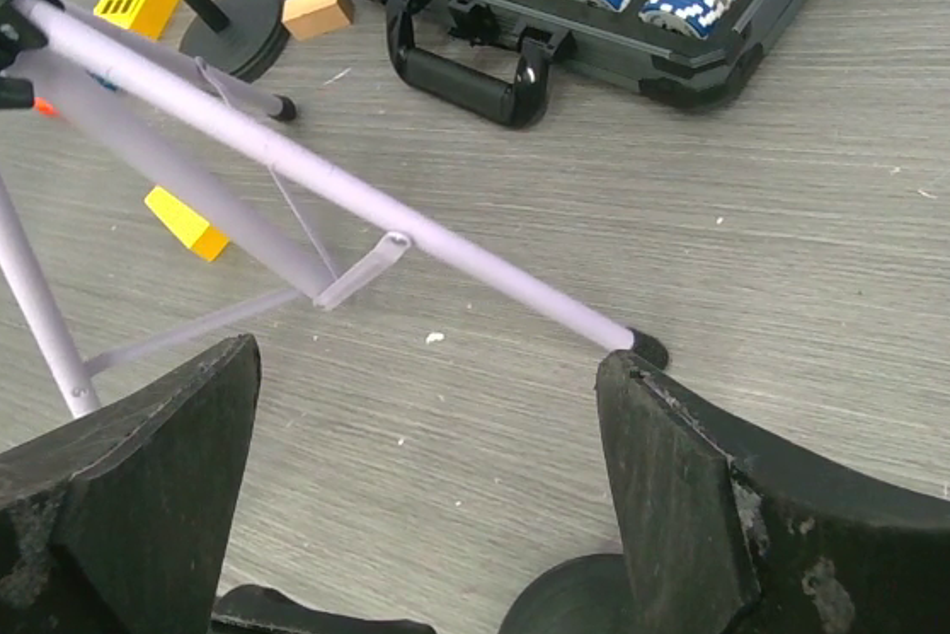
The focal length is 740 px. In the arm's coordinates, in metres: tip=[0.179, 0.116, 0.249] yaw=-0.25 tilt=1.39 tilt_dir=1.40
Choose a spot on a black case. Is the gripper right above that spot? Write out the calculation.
Black case: pixel (681, 70)
Where the gripper would land: (642, 535)
Gap right in the image ~ 0.058 m
Gap up in the image ~ 0.219 m
Image right, in the arm's axes = (cos(yaw), sin(yaw)) = (cos(-0.25), sin(-0.25)) = (0.969, -0.247)
Image up, in the arm's axes = (-sin(yaw), cos(yaw)) = (0.247, 0.969)
Move = gap right * image right + gap up * image up = 0.058 * (0.969, -0.247) + 0.219 * (0.247, 0.969) = (0.110, 0.198) m
New position = tip + move = (0.179, 0.116) + (0.110, 0.198) = (0.289, 0.314) m
Distance to move = sqrt(0.110**2 + 0.198**2) = 0.227 m
Lined up (within 0.02 m)? 0.227 >= 0.02, so no
